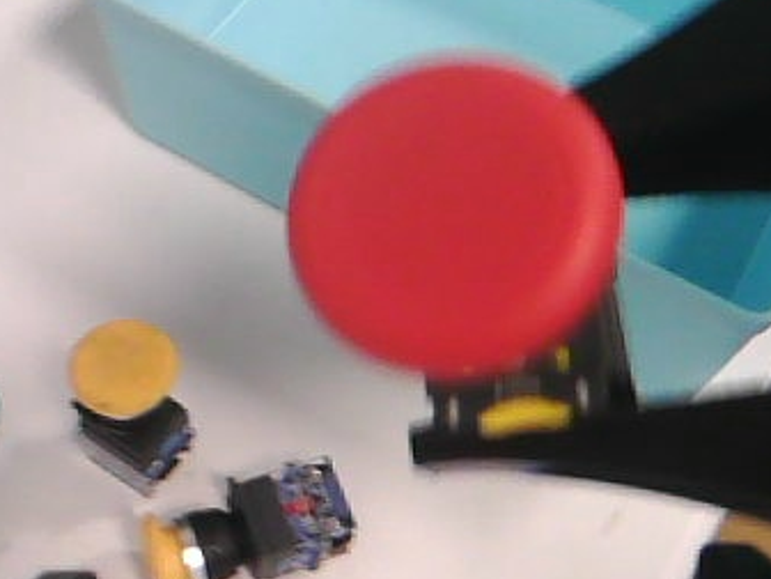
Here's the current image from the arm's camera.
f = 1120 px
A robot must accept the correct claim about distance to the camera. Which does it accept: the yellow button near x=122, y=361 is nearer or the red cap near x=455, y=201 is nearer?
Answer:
the red cap is nearer
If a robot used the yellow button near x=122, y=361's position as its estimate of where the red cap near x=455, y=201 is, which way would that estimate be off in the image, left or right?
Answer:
left
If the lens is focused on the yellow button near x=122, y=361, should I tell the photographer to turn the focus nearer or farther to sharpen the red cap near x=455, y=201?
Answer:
nearer
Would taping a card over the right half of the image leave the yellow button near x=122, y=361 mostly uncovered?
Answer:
yes
